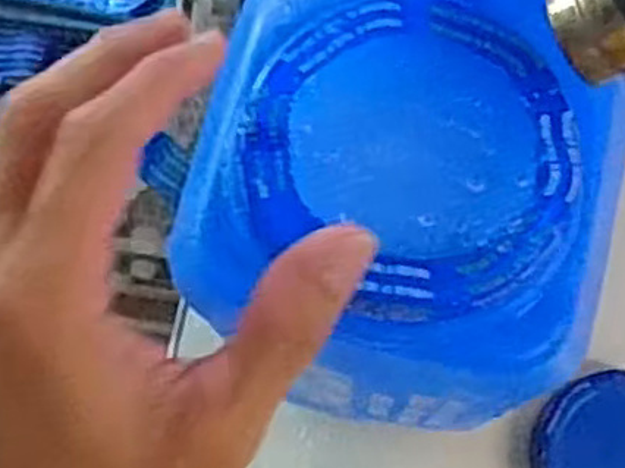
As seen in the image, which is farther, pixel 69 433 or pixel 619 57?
pixel 619 57

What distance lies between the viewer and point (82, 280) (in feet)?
0.82

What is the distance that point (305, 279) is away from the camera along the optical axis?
0.843ft

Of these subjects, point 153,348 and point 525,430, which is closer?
point 153,348

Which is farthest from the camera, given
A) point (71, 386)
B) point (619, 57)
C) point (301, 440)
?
point (301, 440)

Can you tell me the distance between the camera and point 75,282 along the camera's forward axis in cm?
25.1

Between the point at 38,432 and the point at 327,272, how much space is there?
0.08 meters

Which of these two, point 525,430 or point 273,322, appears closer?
point 273,322

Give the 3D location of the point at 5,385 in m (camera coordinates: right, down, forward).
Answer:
(-0.075, 0.037, 0.253)

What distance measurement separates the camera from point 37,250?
0.25m

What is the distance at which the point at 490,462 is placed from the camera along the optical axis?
70.6 cm

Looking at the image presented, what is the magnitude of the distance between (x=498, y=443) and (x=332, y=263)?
0.48 meters

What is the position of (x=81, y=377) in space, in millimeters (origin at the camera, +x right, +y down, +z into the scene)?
(-57, 35, 252)

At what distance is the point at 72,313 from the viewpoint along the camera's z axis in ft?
0.82

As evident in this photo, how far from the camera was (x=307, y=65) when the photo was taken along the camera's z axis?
0.34 m

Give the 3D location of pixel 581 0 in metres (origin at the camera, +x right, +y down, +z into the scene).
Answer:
(0.085, -0.073, 0.310)

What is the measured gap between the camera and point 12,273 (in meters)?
0.25

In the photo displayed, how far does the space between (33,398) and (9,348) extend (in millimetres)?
14

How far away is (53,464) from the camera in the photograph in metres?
0.26

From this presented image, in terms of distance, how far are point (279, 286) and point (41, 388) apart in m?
0.06

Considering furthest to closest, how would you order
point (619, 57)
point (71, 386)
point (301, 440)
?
point (301, 440) > point (619, 57) > point (71, 386)

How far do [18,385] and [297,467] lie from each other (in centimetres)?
46.6

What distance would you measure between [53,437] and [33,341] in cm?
2.5
